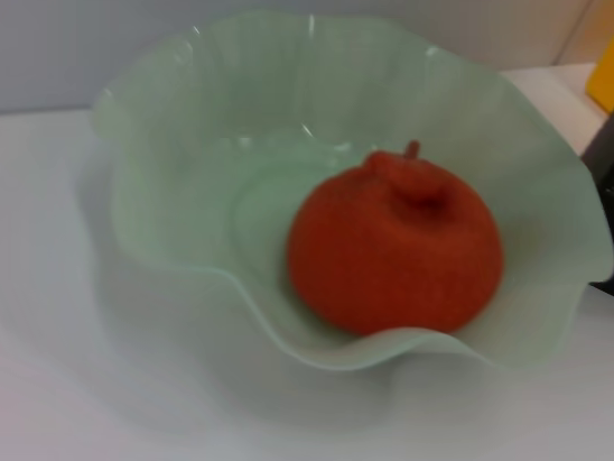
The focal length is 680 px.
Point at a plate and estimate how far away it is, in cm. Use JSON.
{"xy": [185, 91], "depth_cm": 33.4}
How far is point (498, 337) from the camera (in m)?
0.26
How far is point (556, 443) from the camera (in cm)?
27.8
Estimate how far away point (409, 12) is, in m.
0.40
